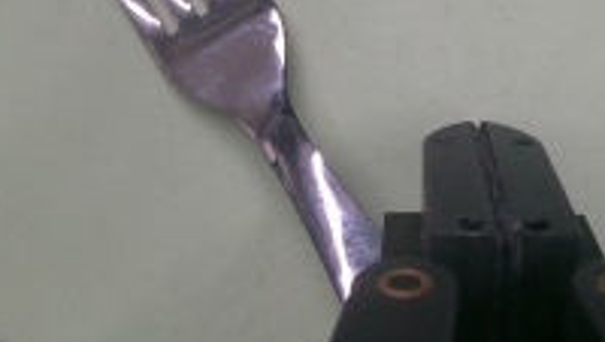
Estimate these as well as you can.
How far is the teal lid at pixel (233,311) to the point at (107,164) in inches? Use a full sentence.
I don't see a teal lid.
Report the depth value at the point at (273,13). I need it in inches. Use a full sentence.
The camera depth at the point at (273,13) is 4.9 in.
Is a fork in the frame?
Yes
